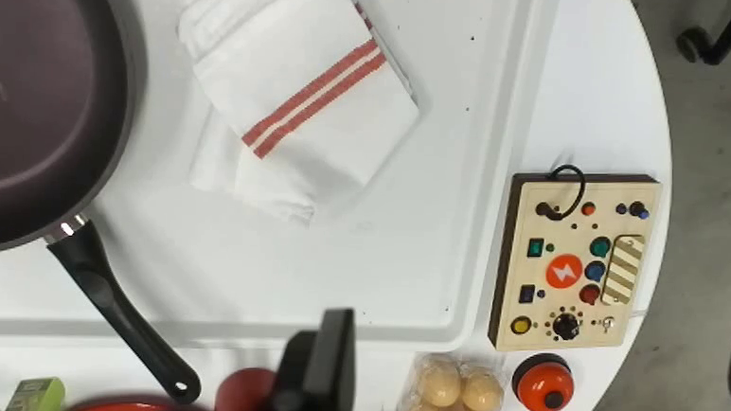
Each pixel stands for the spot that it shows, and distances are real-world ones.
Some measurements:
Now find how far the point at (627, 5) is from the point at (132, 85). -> Approx. 433 mm
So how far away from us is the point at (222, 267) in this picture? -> Approx. 678 mm
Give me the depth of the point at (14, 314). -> Approx. 668 mm
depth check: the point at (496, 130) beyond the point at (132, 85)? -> Yes
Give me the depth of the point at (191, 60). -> Approx. 600 mm
